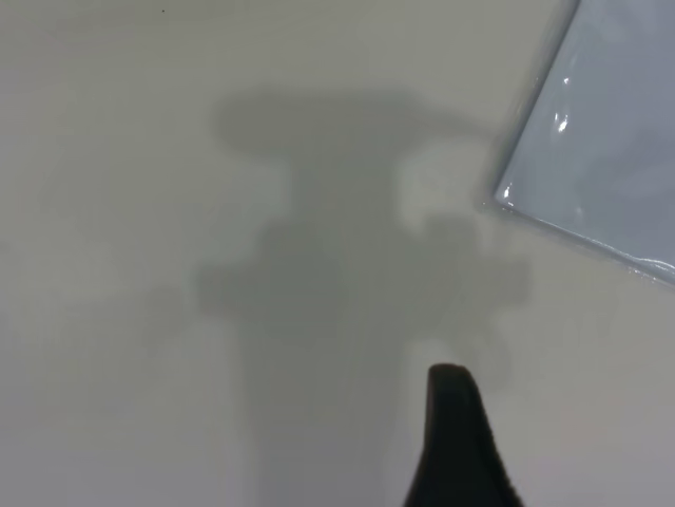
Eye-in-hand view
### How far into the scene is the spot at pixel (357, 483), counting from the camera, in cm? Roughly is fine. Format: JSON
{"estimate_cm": 33}

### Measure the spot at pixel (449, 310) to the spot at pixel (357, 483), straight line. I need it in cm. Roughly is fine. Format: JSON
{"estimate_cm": 10}

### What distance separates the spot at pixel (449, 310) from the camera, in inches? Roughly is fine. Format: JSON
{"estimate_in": 13}

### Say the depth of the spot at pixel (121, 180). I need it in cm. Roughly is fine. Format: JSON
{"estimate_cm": 31}

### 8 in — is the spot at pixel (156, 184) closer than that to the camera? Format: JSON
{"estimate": false}

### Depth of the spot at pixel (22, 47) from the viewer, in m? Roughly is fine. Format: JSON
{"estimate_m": 0.30}

